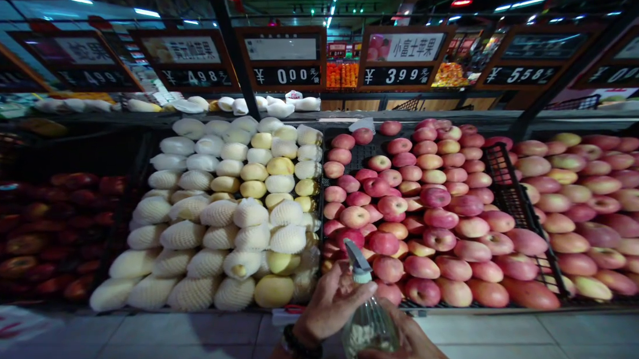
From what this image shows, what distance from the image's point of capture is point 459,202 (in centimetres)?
49.6

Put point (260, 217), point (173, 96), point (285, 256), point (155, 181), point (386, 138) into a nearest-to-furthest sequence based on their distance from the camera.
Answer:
point (285, 256), point (260, 217), point (155, 181), point (386, 138), point (173, 96)

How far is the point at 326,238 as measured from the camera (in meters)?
0.52

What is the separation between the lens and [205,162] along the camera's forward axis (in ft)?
1.98

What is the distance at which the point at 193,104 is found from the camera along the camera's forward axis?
0.95 meters

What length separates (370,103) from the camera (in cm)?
279.7

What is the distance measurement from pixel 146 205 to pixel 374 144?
74.2 centimetres

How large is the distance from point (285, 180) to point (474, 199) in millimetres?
535

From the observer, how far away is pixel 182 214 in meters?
0.47

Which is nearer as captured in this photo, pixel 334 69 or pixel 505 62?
pixel 505 62

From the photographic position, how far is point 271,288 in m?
0.40

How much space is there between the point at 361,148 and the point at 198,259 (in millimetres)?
645

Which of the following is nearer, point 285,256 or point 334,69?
point 285,256

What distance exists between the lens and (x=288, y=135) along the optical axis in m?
0.62

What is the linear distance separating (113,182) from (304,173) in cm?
62.1

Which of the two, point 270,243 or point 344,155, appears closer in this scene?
point 270,243

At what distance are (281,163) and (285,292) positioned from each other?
17.27 inches

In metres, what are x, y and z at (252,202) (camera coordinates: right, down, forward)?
(-0.180, 0.084, 0.495)

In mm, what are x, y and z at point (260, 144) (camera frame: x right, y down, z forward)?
(-194, -155, 614)

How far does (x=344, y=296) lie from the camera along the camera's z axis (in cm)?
27.5

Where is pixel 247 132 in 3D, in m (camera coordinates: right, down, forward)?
(-0.254, -0.221, 0.660)

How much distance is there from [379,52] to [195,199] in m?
0.83

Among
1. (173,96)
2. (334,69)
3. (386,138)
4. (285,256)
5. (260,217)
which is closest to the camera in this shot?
(285,256)
